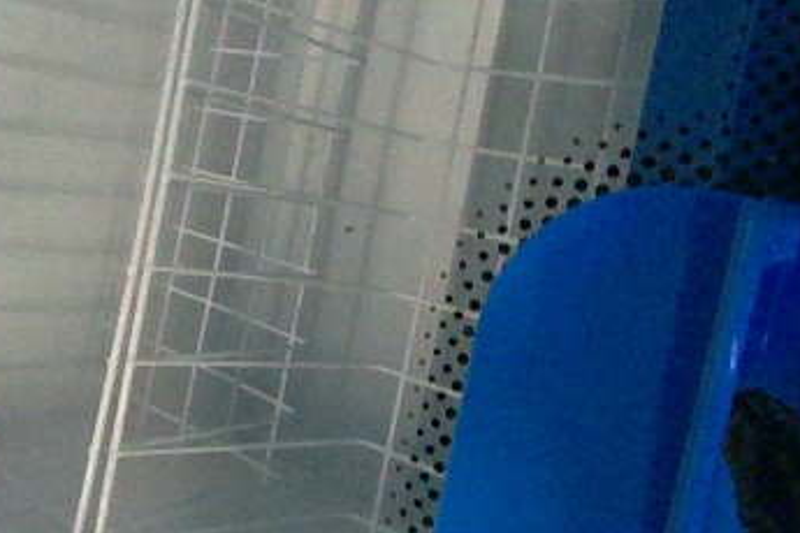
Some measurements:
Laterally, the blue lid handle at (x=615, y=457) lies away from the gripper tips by 0.033 m right.
